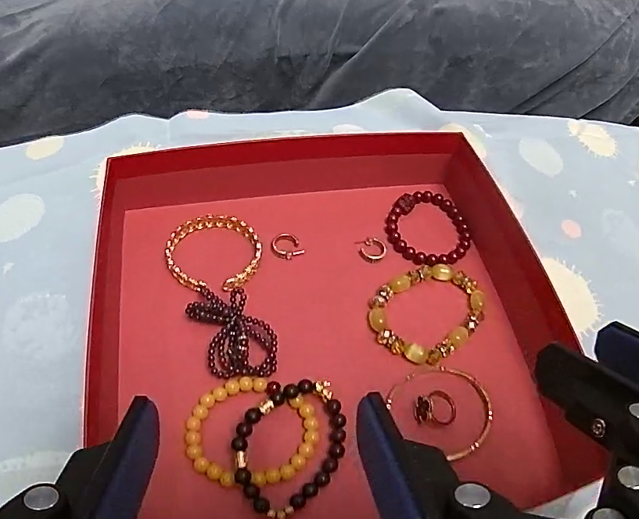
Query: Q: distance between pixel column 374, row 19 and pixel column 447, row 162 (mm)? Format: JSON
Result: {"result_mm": 523}
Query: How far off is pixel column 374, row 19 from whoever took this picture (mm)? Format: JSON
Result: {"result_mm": 740}
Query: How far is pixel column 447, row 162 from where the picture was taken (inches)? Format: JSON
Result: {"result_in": 13.3}
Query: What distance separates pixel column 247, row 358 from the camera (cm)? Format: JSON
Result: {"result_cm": 25.2}
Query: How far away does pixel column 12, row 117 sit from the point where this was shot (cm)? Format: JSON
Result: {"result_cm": 66.6}
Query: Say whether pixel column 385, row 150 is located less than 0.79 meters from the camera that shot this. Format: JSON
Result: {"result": true}
